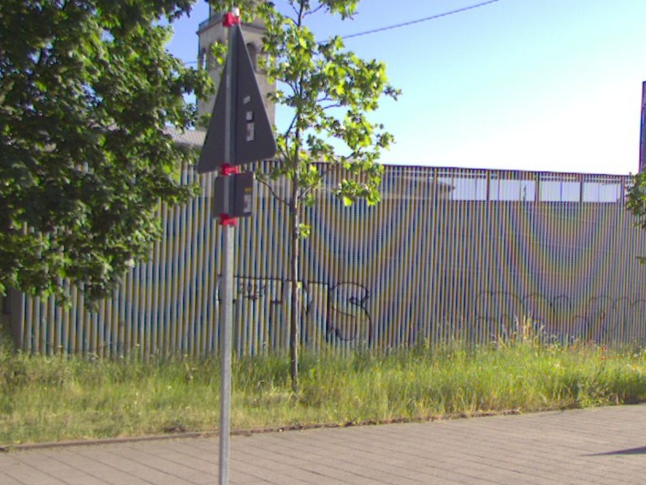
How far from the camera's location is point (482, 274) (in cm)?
2440

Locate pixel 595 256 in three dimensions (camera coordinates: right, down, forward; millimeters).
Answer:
(8793, 441, 27134)

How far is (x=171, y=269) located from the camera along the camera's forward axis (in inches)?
758

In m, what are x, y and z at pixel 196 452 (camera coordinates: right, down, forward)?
(-1.24, 1.99, 8.24)

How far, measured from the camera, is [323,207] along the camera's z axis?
21.5 m

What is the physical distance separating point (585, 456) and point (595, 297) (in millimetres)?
19148

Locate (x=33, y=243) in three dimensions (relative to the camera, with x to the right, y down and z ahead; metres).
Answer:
(-4.95, 0.04, 14.82)

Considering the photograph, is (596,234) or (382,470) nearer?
(382,470)

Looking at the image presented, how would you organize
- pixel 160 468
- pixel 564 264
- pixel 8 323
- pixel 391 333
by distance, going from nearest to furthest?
1. pixel 160 468
2. pixel 8 323
3. pixel 391 333
4. pixel 564 264

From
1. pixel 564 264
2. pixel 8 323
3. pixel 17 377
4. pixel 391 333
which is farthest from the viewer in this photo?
pixel 564 264

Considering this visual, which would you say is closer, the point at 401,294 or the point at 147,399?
the point at 147,399

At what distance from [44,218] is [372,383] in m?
5.45

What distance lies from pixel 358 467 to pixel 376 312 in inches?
575

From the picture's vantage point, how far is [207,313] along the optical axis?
19654 millimetres

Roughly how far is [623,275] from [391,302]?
9.65 m

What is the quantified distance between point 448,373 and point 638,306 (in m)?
17.5

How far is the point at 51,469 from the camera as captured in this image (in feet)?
23.6

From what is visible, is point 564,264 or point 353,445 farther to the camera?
point 564,264

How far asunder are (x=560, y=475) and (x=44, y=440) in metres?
5.07

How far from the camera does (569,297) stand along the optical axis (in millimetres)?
26358

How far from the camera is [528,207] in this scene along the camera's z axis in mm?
25483

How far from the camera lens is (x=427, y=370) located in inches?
523

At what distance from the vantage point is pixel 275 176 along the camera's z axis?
12.3m
